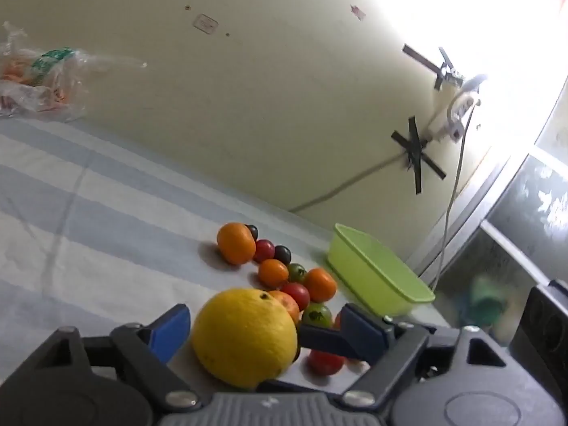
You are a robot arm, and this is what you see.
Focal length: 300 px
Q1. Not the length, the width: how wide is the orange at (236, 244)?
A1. About 3.3 centimetres, judging by the image.

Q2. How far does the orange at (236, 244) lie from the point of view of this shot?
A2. It's 27.7 centimetres away.

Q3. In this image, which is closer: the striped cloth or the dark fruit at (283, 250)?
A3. The striped cloth is closest.

